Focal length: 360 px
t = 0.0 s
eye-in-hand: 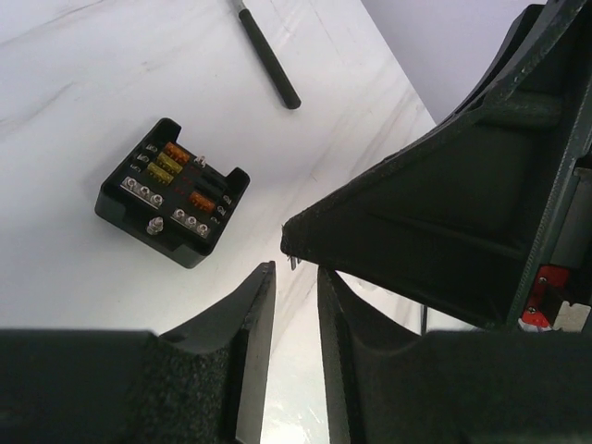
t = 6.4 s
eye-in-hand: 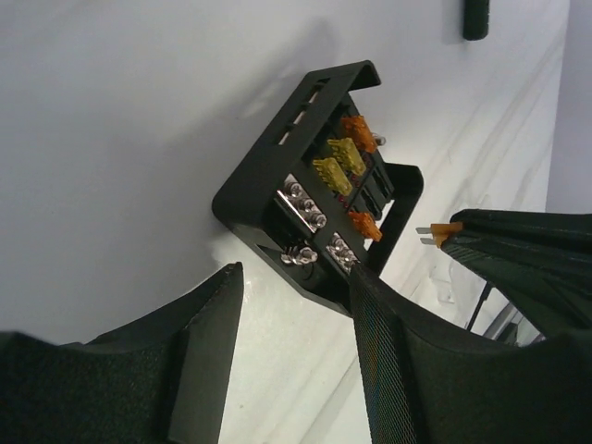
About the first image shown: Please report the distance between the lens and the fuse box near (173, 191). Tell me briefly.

Estimated at 269 mm.

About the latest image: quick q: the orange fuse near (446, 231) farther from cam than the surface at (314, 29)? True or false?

false

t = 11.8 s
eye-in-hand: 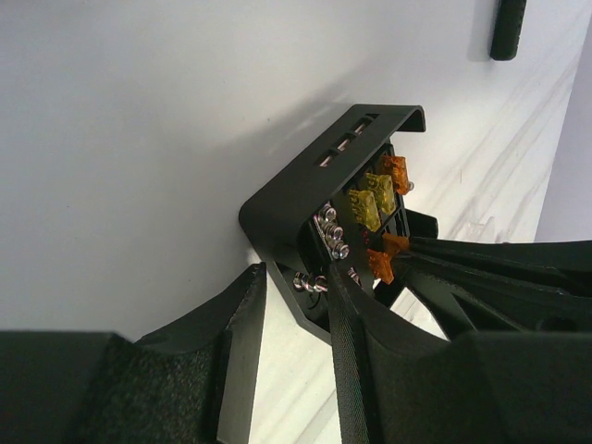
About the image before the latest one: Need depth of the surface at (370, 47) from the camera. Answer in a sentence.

The camera is 202 mm from the surface at (370, 47).

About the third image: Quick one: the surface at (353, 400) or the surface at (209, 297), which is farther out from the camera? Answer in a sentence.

The surface at (209, 297) is more distant.

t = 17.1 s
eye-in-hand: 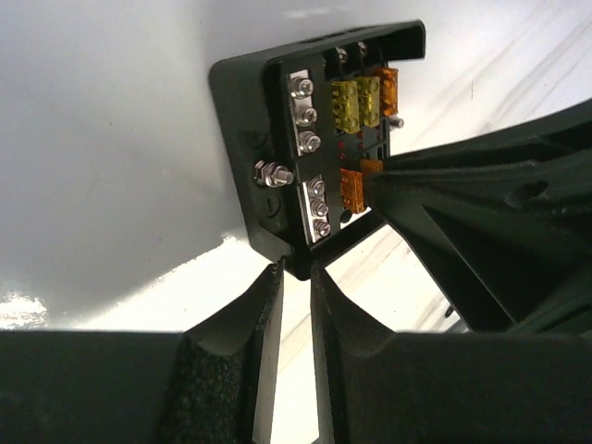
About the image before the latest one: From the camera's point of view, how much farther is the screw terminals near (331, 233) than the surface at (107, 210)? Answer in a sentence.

That's about 37 mm.

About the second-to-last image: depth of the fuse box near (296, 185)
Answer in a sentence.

I'd estimate 139 mm.

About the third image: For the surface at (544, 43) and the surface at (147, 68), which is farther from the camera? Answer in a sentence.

The surface at (544, 43), it's more distant.

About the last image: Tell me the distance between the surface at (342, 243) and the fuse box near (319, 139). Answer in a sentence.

It's about 48 mm.

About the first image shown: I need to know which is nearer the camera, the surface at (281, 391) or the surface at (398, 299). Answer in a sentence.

The surface at (281, 391) is nearer the lens.

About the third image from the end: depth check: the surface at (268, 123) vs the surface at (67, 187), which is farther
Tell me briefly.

Farther: the surface at (268, 123)

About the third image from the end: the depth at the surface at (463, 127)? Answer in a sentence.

The camera is 307 mm from the surface at (463, 127).

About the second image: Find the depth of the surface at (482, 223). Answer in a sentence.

Its depth is about 138 mm.

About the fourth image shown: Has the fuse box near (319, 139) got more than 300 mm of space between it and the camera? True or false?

false

